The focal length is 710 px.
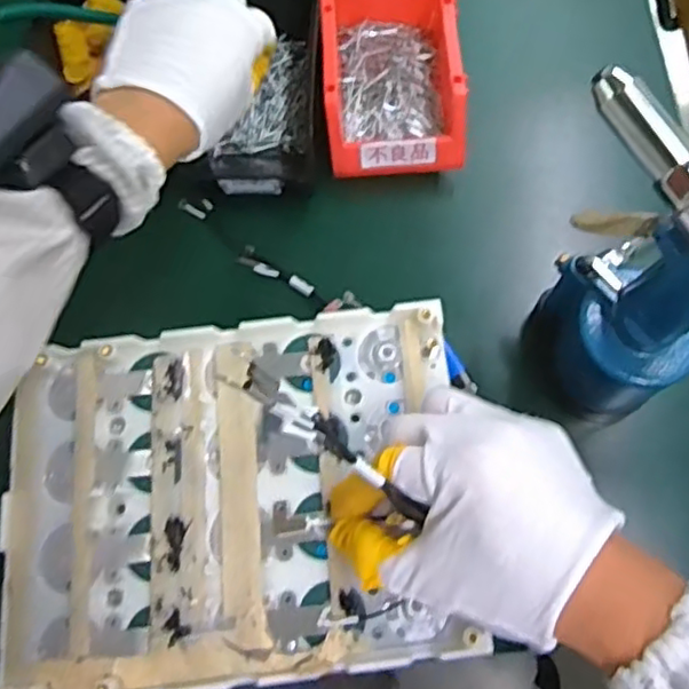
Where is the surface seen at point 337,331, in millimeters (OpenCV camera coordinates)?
(-4, -8, 403)

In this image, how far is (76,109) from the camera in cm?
36.5

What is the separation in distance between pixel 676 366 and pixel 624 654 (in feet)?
0.626

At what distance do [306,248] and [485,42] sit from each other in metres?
0.324

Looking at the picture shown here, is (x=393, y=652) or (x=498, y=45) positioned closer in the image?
(x=393, y=652)

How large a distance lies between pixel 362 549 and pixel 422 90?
39.7 centimetres

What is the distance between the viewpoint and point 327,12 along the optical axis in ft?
1.825

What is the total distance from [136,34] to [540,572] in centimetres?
36.5

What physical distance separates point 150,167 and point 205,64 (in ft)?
0.258

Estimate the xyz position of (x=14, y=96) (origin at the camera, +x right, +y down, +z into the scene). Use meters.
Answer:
(-0.151, -0.114, 0.329)

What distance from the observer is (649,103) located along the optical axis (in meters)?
0.293

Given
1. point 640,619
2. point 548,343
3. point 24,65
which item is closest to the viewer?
point 640,619

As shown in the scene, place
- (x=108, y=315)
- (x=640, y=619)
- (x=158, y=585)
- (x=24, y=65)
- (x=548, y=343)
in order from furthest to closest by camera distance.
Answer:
(x=108, y=315)
(x=548, y=343)
(x=158, y=585)
(x=24, y=65)
(x=640, y=619)

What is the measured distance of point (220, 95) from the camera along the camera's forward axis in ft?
1.400

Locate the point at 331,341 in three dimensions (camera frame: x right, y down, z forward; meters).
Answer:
(-0.007, -0.002, 0.403)

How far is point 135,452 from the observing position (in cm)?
39.8

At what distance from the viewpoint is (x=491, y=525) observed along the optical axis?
0.301m

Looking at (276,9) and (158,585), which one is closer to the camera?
(158,585)

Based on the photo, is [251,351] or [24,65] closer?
[24,65]

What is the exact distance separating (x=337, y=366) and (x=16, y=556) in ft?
0.611

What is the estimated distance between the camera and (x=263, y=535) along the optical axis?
1.237ft

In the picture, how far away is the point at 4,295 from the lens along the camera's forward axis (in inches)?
12.66

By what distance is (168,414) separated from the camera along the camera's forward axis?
1.303 ft
